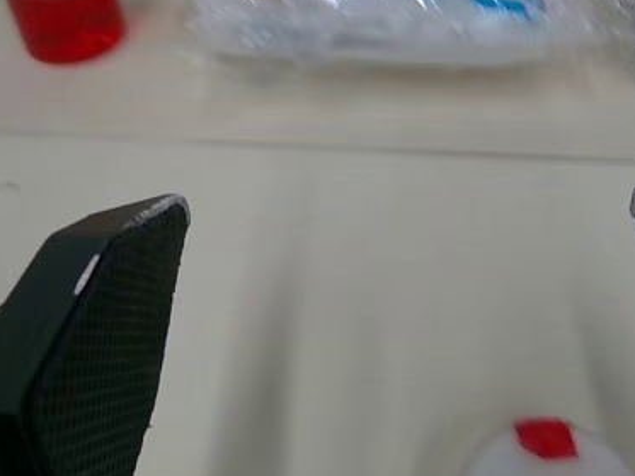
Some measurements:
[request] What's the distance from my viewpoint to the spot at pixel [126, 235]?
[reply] 7 cm
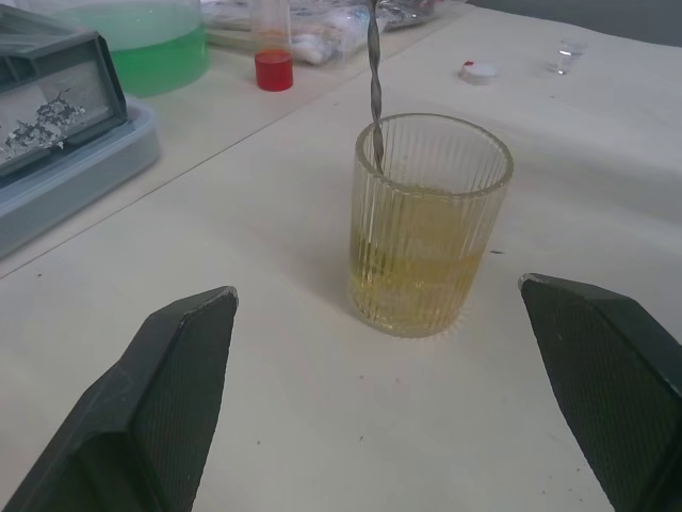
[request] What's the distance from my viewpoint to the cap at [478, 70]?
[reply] 45 cm
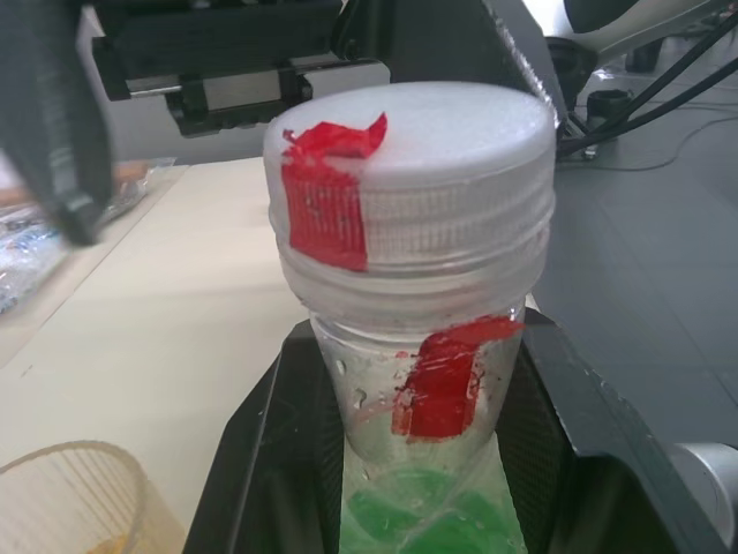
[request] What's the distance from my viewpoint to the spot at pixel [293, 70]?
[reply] 11 cm
